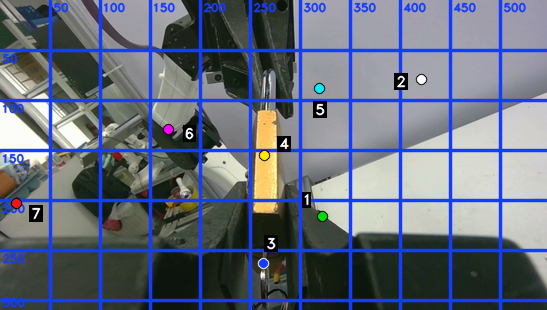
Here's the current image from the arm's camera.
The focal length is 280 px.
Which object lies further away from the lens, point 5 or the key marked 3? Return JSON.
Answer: {"estimate": "point 5"}
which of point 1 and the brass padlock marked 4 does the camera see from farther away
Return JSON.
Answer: {"estimate": "brass padlock marked 4"}
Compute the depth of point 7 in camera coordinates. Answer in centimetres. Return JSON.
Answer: {"estimate_cm": 192.3}
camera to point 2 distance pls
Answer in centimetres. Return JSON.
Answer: {"estimate_cm": 72.4}
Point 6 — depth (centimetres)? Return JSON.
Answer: {"estimate_cm": 49.8}
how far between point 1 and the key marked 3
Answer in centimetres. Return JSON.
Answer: {"estimate_cm": 3.5}
